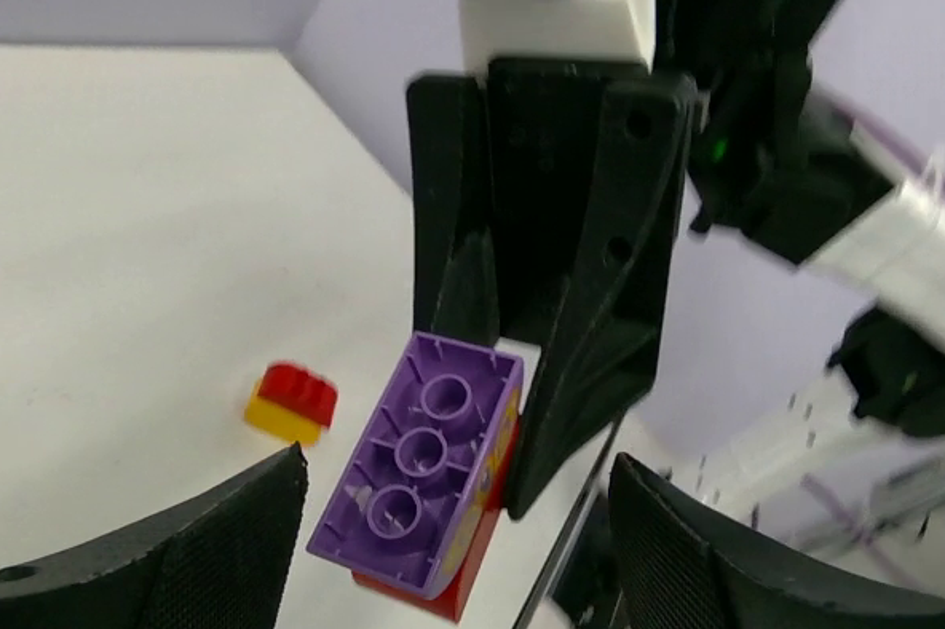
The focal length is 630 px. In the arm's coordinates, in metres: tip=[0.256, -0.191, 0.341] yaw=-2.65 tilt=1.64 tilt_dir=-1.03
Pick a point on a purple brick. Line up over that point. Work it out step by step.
Purple brick: at (401, 514)
Spot straight below the gripper: (453, 461)
Error right in the picture ≈ -0.005 m
Error up in the picture ≈ -0.010 m
Picture right, in the arm's axes = (cos(yaw), sin(yaw)) = (cos(-2.65), sin(-2.65)) = (-0.882, -0.472)
Picture up, in the arm's axes = (-sin(yaw), cos(yaw)) = (0.472, -0.882)
Move = error right * picture right + error up * picture up = -0.005 * (-0.882, -0.472) + (-0.010) * (0.472, -0.882) = (0.000, 0.011) m
Goal = tip + move = (0.256, -0.191) + (0.000, 0.011) = (0.256, -0.180) m
Length of the move = sqrt(0.000^2 + 0.011^2) = 0.011 m
Already lined up (within 0.02 m)? 0.011 < 0.02, so yes
